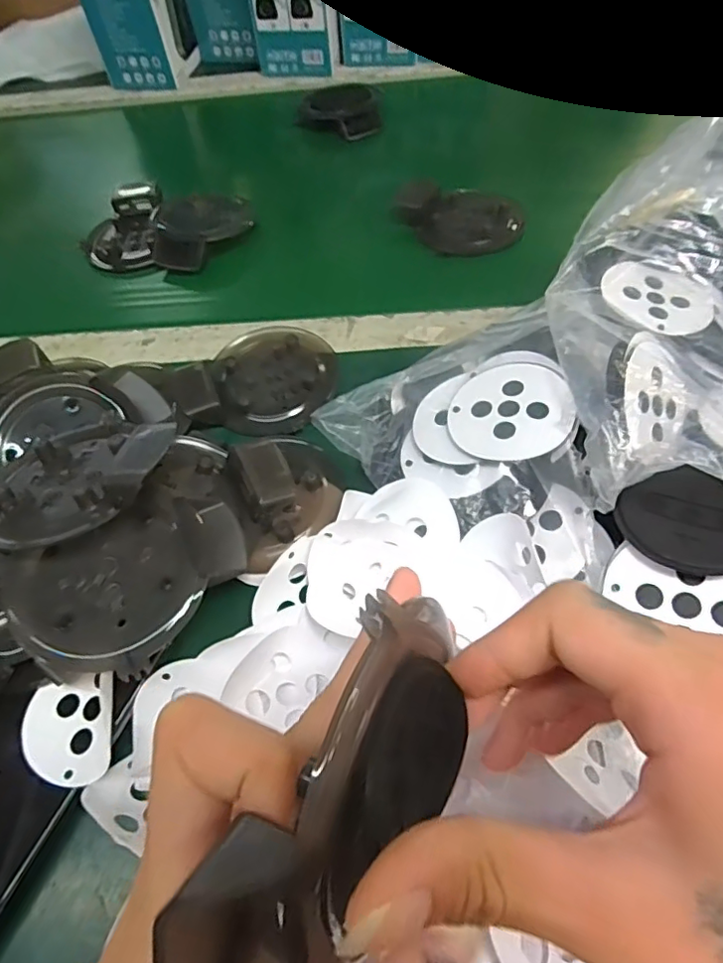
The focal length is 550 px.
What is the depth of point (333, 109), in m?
0.552
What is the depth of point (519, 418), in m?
0.277
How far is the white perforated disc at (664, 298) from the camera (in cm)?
31.1
